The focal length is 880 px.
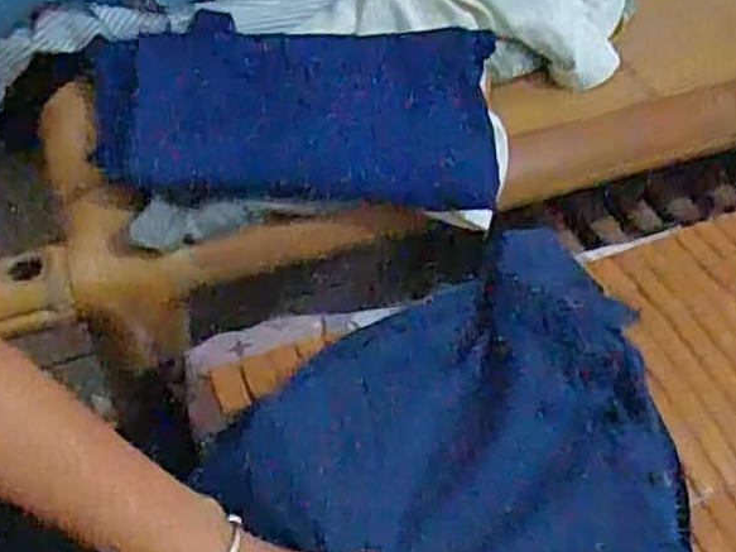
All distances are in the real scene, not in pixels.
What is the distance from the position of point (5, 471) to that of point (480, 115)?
0.582 m

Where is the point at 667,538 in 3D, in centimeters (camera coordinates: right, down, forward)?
(18.0, 15.8, 55.0)

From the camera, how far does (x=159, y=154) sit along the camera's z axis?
2.781ft

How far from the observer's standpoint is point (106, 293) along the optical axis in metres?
0.675

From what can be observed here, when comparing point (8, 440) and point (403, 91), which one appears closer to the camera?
point (8, 440)

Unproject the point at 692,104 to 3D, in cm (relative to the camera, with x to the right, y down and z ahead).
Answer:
(31.9, -17.2, 87.8)

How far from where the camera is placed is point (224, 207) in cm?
68.3

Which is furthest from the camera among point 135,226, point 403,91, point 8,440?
point 403,91

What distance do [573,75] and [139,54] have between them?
430 millimetres

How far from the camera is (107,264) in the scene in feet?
2.204

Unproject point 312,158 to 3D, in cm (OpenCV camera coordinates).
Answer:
(-5.7, -11.8, 87.1)

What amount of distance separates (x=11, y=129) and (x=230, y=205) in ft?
0.848

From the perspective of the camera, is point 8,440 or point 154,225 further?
point 154,225

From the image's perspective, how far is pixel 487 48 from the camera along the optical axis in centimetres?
81.0

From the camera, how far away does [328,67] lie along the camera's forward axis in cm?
79.9

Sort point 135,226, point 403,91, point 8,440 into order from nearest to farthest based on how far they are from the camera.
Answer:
point 8,440 → point 135,226 → point 403,91

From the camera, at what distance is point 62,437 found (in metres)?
0.398

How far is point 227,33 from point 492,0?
262mm

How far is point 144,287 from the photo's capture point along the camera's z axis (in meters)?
0.680

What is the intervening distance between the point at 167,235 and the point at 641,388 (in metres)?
0.361

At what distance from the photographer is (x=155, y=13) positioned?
28.83 inches

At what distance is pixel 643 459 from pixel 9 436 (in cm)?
38.6
